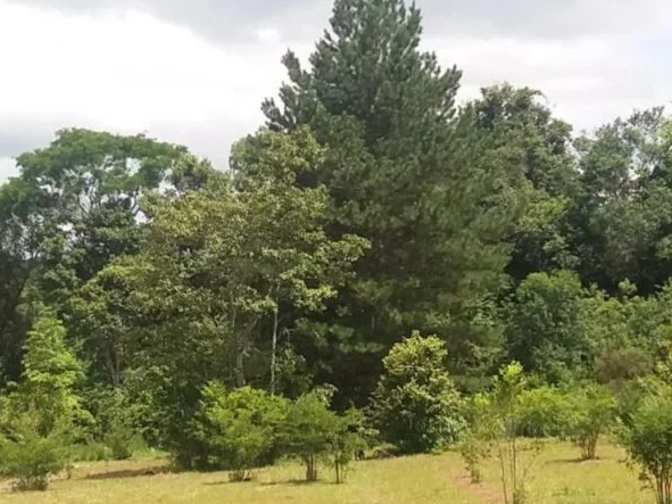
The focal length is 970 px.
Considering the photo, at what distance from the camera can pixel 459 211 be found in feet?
97.9

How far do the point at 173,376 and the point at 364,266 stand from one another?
262 inches

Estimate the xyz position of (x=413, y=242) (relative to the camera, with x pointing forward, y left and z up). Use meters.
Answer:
(29.37, -2.28, 0.27)

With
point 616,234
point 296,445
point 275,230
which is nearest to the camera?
point 296,445

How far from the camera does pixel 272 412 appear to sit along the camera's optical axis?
2336 centimetres

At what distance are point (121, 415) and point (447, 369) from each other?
38.6 feet

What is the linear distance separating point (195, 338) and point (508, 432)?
13.0 meters

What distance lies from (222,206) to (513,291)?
19582mm

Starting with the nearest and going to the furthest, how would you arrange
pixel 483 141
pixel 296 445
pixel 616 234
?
pixel 296 445, pixel 483 141, pixel 616 234

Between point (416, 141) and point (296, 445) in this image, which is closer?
point (296, 445)

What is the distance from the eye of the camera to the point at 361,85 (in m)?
30.9

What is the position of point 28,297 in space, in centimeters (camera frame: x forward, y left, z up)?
(3998, 1289, -190)

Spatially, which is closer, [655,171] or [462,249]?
[462,249]

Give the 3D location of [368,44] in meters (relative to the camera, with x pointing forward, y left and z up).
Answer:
(30.99, -1.01, 6.48)

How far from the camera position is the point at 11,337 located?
42508 millimetres

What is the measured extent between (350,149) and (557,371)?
12063mm

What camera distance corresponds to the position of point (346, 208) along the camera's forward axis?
2815cm

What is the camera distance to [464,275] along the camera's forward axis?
29962 millimetres

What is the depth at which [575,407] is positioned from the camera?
24893 millimetres

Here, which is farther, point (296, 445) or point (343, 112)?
point (343, 112)

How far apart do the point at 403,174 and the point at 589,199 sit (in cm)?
2092

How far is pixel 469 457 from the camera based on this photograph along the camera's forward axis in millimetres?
19435

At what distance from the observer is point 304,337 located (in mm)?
28592
